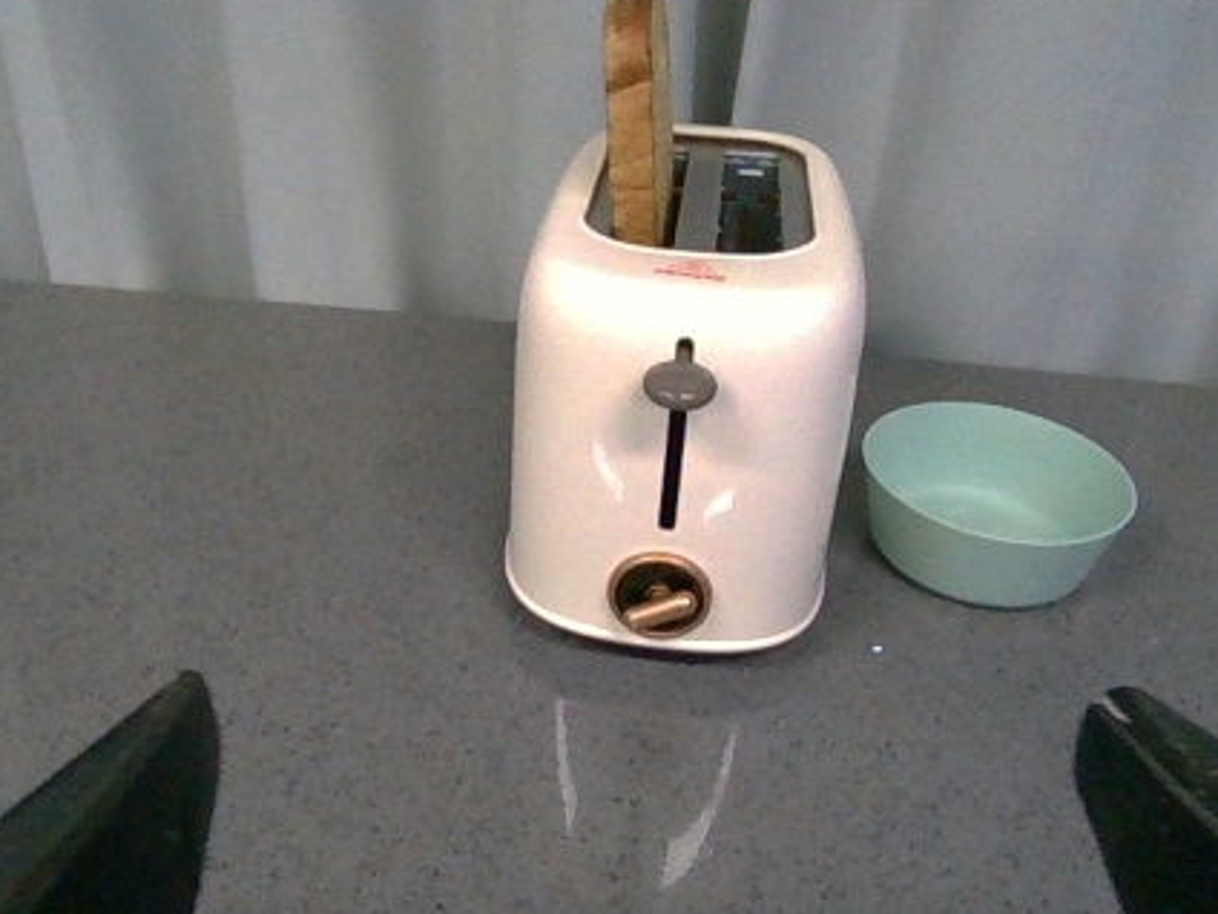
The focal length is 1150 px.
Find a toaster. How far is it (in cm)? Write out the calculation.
Position in the image: (687, 369)
Endpoints: (515, 370), (853, 404)
Apparent span = sqrt((853 - 515)^2 + (404 - 370)^2) = 340 px
Real span: about 12.0 cm
Distance from the camera = focal length * real span / apparent span = 1150 * 12.0 / 340 = 40.6 cm
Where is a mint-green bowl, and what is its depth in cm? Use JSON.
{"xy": [1001, 504], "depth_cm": 56.6}
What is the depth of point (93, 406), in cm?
64.4
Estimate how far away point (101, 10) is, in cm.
67.7
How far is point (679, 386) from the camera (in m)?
0.362
